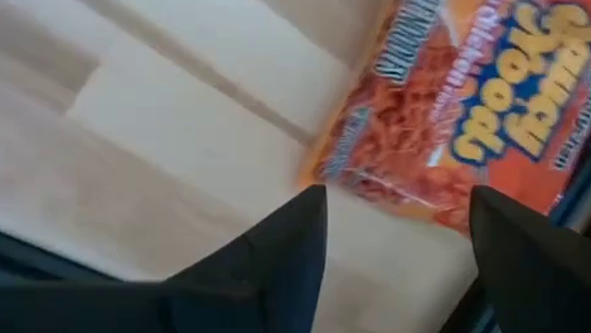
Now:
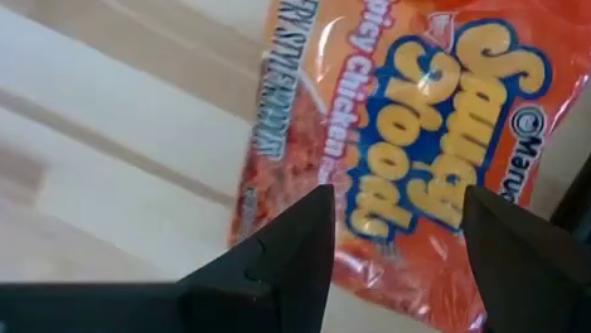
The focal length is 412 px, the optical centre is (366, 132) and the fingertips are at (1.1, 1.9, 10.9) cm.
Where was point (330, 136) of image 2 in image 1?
[456, 68]
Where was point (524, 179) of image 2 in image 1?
[589, 121]
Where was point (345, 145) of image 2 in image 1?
[467, 77]
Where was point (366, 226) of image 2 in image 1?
[467, 150]
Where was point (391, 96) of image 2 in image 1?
[513, 41]
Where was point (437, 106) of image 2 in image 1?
[544, 55]
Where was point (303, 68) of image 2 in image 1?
[444, 6]
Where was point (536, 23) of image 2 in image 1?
out of view
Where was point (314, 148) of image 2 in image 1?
[438, 76]
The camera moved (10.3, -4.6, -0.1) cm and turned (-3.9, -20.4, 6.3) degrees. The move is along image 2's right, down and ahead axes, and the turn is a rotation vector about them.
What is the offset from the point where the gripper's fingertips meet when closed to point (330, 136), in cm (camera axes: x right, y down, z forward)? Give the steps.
In image 1: (456, 68)
Lens distortion: small
With the camera's turn undone = (456, 68) rotated by (3.9, 20.4, -6.3) degrees = (622, 6)
Shift in x = 622 - 330 = 292 px
Pixels from centre = 622 - 366 = 256 px
Depth = (focal length * move right - pixels from centre * move ahead) / shift = (412 * 10.3 - 256 * (-0.1)) / 292 = (4243.6 - (-25.6)) / 292 = 4269.2 / 292 = 14.6 cm
Right of the camera = (x - centre x) * depth / focal length = (330 - 366) * 14.6 / 412 = -1.3 cm
Down from the camera = (y - centre y) * depth / focal length = (136 - 132) * 14.6 / 412 = 0.1 cm
From the fingertips = (right, down, depth) - fingertips = (-1.3, 0.1, 14.6) - (1.1, 1.9, 10.9) = (-2.4, -1.8, 3.7) cm
Between the fingers? no
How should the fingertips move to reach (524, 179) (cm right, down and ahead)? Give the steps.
In image 1: (589, 121)
Lens distortion: small
With the camera's turn undone = (589, 121) rotated by (3.9, 20.4, -6.3) degrees = (834, 41)
Shift in x = 834 - 524 = 310 px
Pixels from centre = 834 - 366 = 468 px
Depth = (focal length * move right - pixels from centre * move ahead) / shift = (412 * 10.3 - 468 * (-0.1)) / 310 = (4243.6 - (-46.8)) / 310 = 4290.4 / 310 = 13.8 cm
Right of the camera = (x - centre x) * depth / focal length = (524 - 366) * 13.8 / 412 = 5.3 cm
Down from the camera = (y - centre y) * depth / focal length = (179 - 132) * 13.8 / 412 = 1.6 cm
From the fingertips = (right, down, depth) - fingertips = (5.3, 1.6, 13.8) - (1.1, 1.9, 10.9) = (4.2, -0.3, 2.9) cm
Between the fingers? no
